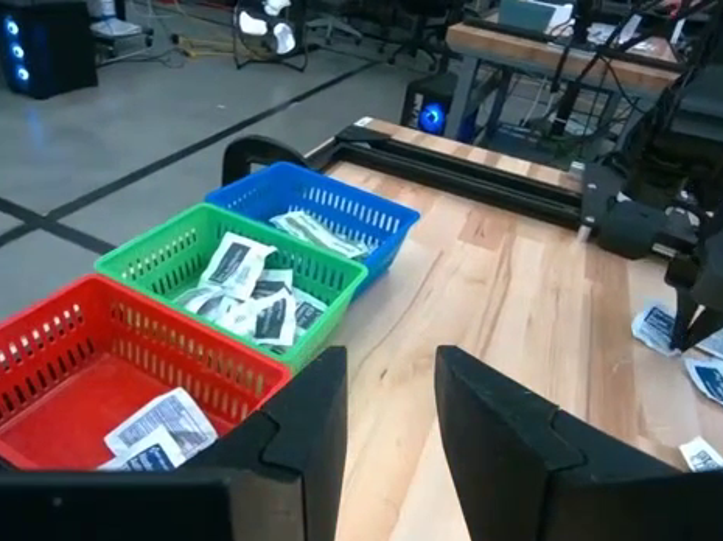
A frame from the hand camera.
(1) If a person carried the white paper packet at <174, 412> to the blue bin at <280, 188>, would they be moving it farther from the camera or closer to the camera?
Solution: Farther.
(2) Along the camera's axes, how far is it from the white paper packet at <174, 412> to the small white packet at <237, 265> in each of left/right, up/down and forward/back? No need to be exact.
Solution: Right: 1 centimeter, up: 9 centimeters, forward: 10 centimeters.
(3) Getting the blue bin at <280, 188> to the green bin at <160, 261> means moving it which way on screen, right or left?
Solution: Left.
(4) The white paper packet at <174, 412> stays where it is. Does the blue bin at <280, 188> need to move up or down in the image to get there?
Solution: Down.
